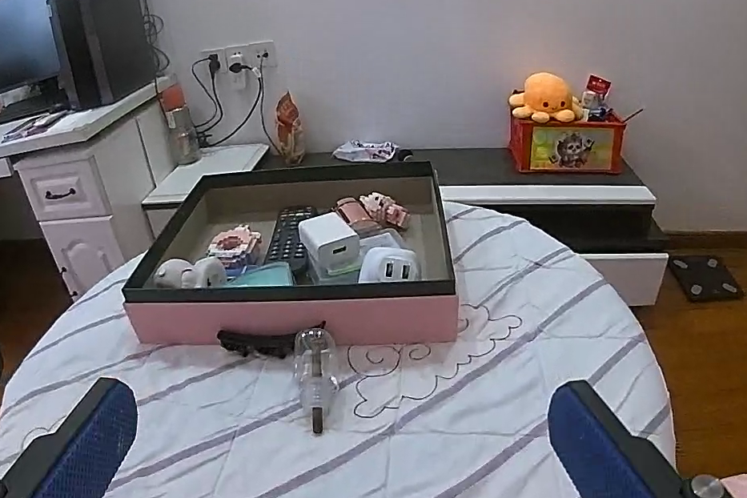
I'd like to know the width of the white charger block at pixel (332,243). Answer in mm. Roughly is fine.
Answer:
44 millimeters
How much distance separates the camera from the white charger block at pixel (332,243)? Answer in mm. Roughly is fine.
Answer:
430 millimeters
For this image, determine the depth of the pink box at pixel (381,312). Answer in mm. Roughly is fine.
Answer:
382 millimeters
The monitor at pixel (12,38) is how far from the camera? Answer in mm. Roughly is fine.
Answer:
1398 millimeters
